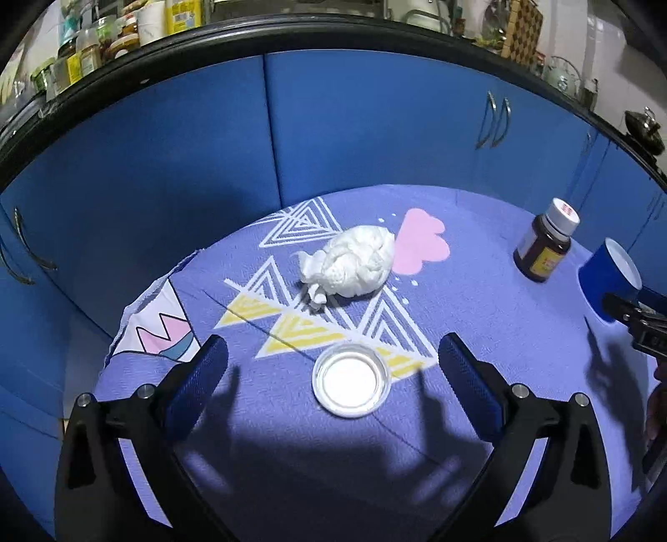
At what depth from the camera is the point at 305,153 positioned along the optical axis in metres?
0.268

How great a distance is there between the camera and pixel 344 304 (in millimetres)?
165

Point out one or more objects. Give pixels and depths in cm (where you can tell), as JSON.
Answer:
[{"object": "purple patterned tablecloth", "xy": [479, 333], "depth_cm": 14.9}, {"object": "small round clear dish", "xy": [352, 380]}, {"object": "crumpled white tissue", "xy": [354, 267], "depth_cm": 15.0}]

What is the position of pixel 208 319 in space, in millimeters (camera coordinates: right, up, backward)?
(-81, -34, -153)

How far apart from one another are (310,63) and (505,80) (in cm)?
34.5

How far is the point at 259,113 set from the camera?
0.213 metres

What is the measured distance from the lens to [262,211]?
30.0 cm

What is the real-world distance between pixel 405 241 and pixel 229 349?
0.509 ft

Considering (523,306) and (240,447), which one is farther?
(523,306)

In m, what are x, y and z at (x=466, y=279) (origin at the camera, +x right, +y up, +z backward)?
(0.103, -0.008, -0.179)

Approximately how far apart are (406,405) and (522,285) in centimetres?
14.6

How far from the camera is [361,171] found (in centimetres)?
31.7

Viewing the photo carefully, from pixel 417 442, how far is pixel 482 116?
450 mm

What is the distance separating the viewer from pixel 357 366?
0.130 meters

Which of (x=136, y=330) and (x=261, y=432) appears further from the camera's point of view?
(x=136, y=330)

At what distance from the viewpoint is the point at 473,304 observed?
0.165 meters

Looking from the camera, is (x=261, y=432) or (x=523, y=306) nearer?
(x=261, y=432)

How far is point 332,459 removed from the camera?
4.06 inches
